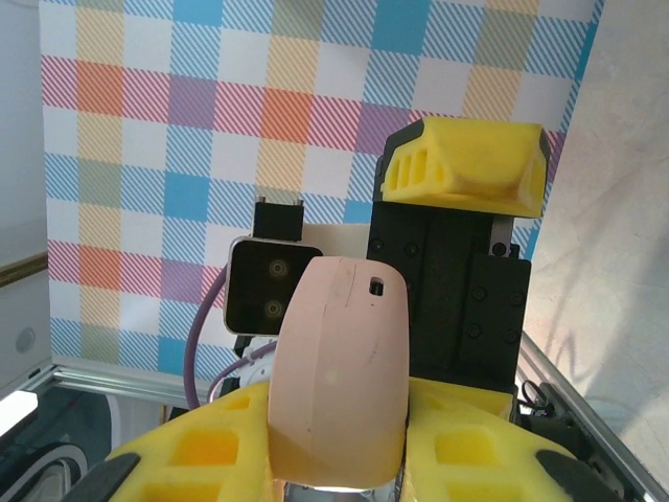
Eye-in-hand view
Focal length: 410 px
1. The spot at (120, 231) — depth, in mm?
It's roughly 822 mm from the lens.
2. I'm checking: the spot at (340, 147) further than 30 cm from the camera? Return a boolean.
True
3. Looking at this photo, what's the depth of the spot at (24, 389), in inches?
Roughly 33 in from the viewpoint.
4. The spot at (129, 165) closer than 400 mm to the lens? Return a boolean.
False
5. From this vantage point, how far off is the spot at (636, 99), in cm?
50 cm.
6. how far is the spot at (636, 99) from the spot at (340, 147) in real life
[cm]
That's roughly 44 cm.
